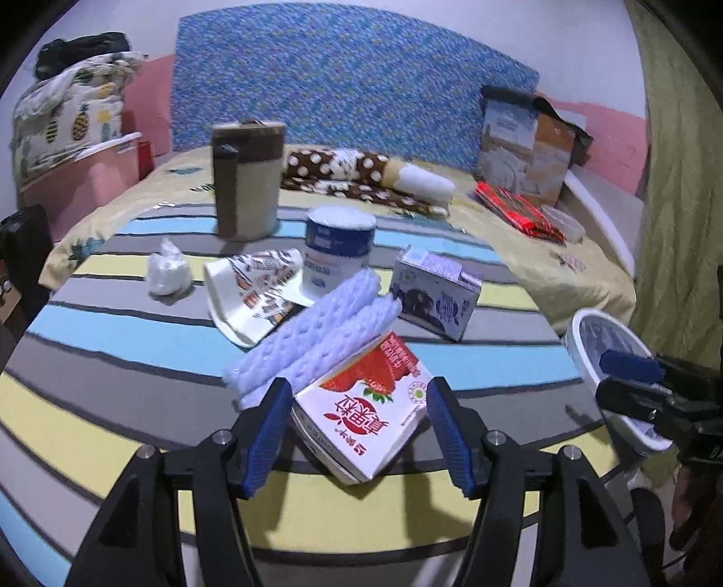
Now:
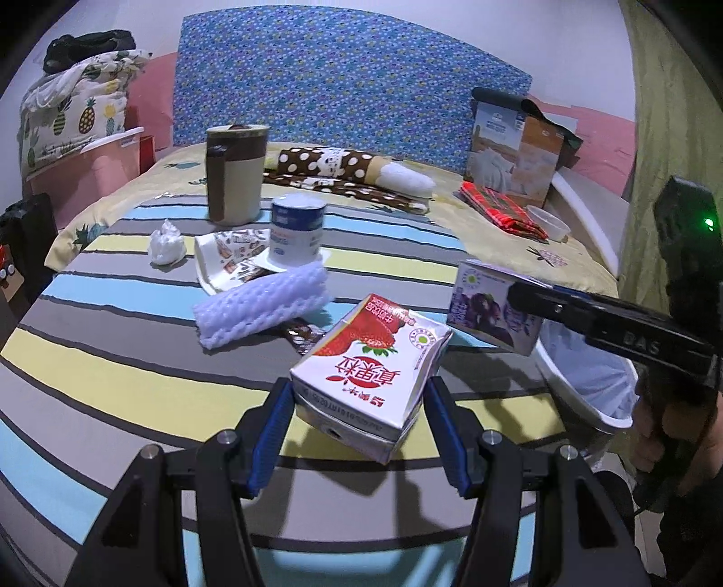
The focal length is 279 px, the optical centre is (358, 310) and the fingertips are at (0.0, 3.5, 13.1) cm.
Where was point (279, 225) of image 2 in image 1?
[319, 249]
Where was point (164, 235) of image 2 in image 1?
[164, 259]
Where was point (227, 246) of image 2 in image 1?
[246, 275]
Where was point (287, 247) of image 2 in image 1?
[329, 278]
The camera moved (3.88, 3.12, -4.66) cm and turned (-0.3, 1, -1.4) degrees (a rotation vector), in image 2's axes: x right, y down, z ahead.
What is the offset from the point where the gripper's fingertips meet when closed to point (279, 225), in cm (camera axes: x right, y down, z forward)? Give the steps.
Same point in image 1: (319, 249)
Lens distortion: too large to triangulate
Depth ≈ 22.0 cm
Right of the camera ≈ -6.6 cm
Down from the camera ≈ -7.2 cm
From the fingertips = (right, down, depth) - fingertips = (-6.6, -7.2, 22.0) - (0.0, 3.5, 13.1) = (-6.6, -10.7, 8.9) cm
Between the fingers? no
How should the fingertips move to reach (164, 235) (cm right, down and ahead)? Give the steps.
Same point in image 1: (164, 259)
Lens distortion: too large to triangulate
Depth ≈ 23.6 cm
Right of the camera ≈ -20.6 cm
Down from the camera ≈ -8.0 cm
From the fingertips = (right, down, depth) - fingertips = (-20.6, -8.0, 23.6) - (0.0, 3.5, 13.1) = (-20.6, -11.5, 10.5) cm
Between the fingers? no
